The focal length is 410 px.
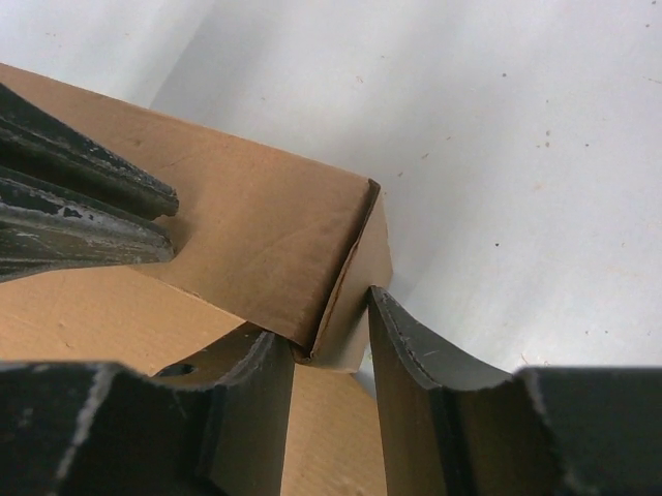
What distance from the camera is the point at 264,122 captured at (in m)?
0.232

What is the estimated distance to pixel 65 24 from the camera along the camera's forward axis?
0.932 feet

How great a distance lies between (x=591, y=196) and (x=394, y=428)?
0.160m

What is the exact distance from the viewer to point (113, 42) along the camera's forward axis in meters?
0.271

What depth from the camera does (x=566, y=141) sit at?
194 millimetres

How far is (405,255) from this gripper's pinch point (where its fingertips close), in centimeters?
6.1

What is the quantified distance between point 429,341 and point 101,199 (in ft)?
0.289

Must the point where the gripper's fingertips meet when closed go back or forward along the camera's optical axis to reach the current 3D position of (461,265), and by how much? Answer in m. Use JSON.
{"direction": "forward", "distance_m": 0.042}

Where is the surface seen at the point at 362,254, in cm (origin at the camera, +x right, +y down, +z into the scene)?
(0.8, 0.4, 12.6)

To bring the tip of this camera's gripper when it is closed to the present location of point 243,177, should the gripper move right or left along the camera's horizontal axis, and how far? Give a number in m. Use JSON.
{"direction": "left", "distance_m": 0.027}

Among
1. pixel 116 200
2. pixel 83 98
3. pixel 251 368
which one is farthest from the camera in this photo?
pixel 83 98

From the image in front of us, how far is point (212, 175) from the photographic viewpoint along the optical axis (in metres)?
0.120

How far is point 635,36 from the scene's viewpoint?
198 millimetres

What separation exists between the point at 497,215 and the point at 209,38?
204 mm

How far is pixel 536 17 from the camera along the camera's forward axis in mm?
211

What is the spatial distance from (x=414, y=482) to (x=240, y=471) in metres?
0.031

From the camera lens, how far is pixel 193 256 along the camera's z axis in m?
0.115

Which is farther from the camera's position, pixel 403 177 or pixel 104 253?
pixel 403 177

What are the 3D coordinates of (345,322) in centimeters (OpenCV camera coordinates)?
(0.3, 2.6, 13.1)

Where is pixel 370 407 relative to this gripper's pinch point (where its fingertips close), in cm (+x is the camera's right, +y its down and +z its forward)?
(1.6, 6.0, 3.6)

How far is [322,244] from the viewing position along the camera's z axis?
0.114 meters

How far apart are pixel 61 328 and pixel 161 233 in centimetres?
17.2

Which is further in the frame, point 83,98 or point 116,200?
point 83,98

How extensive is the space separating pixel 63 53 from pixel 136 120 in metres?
0.215

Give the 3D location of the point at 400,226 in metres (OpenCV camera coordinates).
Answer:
(0.031, -0.008, 0.202)

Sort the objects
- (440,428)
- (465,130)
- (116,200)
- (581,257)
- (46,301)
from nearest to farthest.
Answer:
(440,428) < (116,200) < (581,257) < (465,130) < (46,301)

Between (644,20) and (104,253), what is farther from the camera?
(644,20)
